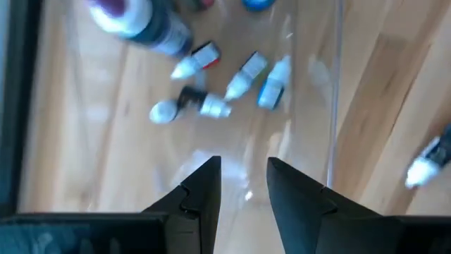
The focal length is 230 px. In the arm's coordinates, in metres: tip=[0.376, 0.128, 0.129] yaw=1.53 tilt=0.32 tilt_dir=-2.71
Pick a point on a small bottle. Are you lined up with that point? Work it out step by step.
Small bottle: at (277, 80)
Going straight down, the gripper lands at: (255, 140)
Offset right in the picture: about 0.021 m
Offset up in the picture: about 0.056 m
Picture right, in the arm's axes = (cos(yaw), sin(yaw)) = (cos(1.53), sin(1.53)) = (0.041, 0.999)
Picture up, in the arm's axes = (-sin(yaw), cos(yaw)) = (-0.999, 0.041)
Move = offset right * picture right + offset up * picture up = 0.021 * (0.041, 0.999) + 0.056 * (-0.999, 0.041) = (-0.055, 0.023) m
Target = tip + move = (0.376, 0.128) + (-0.055, 0.023) = (0.321, 0.151) m
Length of the move = sqrt((-0.055)^2 + 0.023^2) = 0.060 m
Lined up (within 0.02 m)? 0.060 >= 0.02, so no
